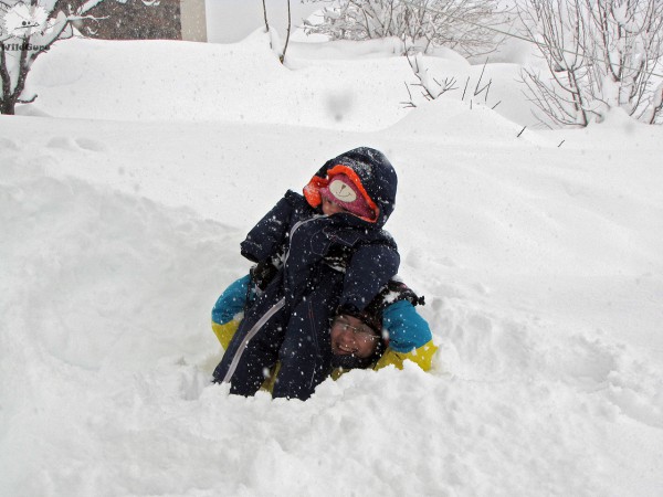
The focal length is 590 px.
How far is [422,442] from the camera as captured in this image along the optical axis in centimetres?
150

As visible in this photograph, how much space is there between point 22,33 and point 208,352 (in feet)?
16.7

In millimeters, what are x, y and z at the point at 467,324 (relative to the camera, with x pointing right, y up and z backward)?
(578, -321, -2512)

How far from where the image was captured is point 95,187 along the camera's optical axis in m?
3.21

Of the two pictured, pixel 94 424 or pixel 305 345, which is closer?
pixel 94 424

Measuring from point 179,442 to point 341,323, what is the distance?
2.68 ft

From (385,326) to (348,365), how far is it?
210mm

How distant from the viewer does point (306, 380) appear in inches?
85.4

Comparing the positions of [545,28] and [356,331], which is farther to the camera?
[545,28]

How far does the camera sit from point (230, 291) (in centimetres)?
248

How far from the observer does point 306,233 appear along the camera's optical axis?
2.31 m

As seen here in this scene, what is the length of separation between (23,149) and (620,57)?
322 inches

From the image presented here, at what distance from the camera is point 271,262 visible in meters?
2.45

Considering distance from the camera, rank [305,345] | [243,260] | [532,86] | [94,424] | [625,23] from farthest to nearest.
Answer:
[532,86]
[625,23]
[243,260]
[305,345]
[94,424]

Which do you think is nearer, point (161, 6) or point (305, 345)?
point (305, 345)

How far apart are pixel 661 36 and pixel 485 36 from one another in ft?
32.3

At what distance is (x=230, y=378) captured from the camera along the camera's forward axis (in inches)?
89.4

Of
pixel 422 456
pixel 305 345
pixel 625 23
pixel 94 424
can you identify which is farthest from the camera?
pixel 625 23

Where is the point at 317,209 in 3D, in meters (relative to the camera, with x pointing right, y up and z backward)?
(-0.06, 0.16, -2.42)

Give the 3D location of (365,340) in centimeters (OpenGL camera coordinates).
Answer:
(13, -35, -222)

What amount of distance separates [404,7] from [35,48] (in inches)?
421

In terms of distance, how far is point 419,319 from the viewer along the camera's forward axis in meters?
2.19

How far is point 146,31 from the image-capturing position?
1385 cm
